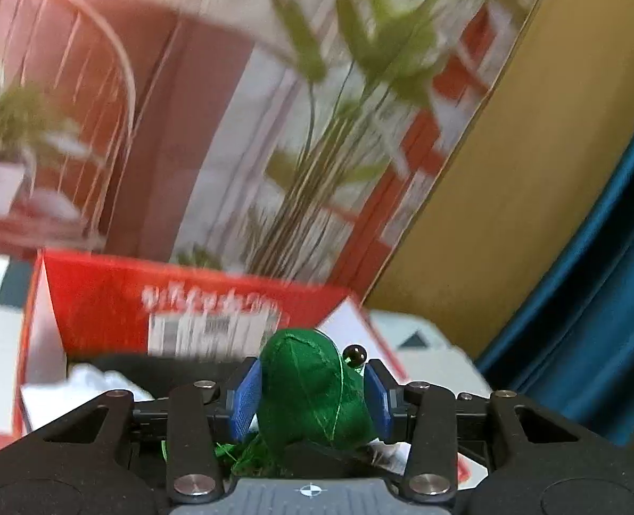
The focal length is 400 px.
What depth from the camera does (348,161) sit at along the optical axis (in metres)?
0.59

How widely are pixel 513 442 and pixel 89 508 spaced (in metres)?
0.08

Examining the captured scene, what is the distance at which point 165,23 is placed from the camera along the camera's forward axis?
392 millimetres

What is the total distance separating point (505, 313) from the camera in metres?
0.71

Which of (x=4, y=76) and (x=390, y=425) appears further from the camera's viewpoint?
(x=4, y=76)

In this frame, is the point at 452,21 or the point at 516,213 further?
the point at 516,213

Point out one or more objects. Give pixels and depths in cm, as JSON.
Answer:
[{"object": "open red strawberry box", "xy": [191, 307], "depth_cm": 32.6}, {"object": "green stuffed fabric pouch", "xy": [314, 392], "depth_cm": 13.5}]

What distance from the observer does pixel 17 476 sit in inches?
1.85

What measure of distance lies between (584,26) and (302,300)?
25.78 inches

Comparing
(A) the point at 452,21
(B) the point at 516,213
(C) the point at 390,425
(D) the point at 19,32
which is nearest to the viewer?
(C) the point at 390,425

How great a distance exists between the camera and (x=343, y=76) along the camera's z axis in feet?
1.68

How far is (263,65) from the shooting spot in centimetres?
46.8

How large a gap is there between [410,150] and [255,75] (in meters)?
0.28

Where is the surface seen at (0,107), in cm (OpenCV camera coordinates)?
(-40.1, -19.4, 35.9)

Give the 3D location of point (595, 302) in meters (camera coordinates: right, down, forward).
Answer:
(0.475, 0.075, 0.554)

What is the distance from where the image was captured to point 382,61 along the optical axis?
1.677ft

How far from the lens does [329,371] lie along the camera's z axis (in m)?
0.14

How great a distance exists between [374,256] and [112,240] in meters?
0.45
